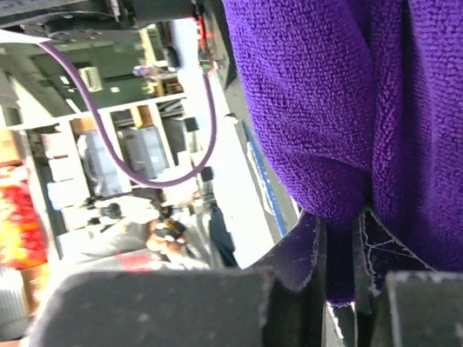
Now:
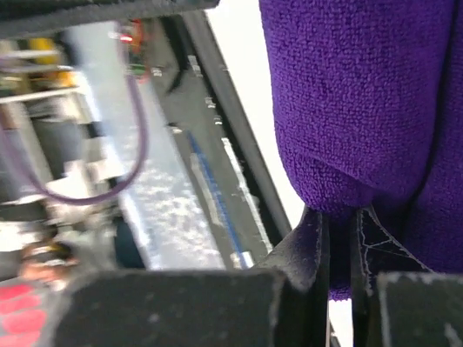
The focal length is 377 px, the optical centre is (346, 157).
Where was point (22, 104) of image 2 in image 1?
[156, 105]
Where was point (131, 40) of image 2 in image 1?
[201, 38]
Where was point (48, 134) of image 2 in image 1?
[177, 130]
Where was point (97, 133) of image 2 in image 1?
[195, 127]
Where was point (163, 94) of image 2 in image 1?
[224, 86]
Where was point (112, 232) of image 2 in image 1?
[209, 217]
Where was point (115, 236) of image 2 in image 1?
[210, 220]
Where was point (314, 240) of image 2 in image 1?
on the gripper
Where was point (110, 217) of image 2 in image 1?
[208, 204]
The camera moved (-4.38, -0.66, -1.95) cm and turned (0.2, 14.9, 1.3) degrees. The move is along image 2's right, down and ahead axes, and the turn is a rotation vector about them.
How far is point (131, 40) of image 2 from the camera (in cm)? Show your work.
In image 1: (201, 38)
Lens distortion: small
With the camera's turn undone = (201, 38) rotated by (-0.2, -14.9, -1.3) degrees = (70, 26)
Parallax in x = 70 − 131 = -61 px
Pixels from centre = 70 − 346 = -276 px
Depth = (focal length × move right − pixels from centre × move ahead) ÷ parallax = (377 × (-4.38) − (-276) × (-1.95)) ÷ (-61) = (-1651.26 − 538.2) ÷ (-61) = -2189.46 ÷ (-61) = 35.9 cm
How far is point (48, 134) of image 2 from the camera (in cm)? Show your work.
In image 1: (177, 130)
Lens distortion: small
With the camera's turn undone = (177, 130) rotated by (-0.2, -14.9, -1.3) degrees = (40, 132)
Parallax in x = 40 − 48 = -8 px, too small to triangulate
Estimated depth ≈ 255.0 cm
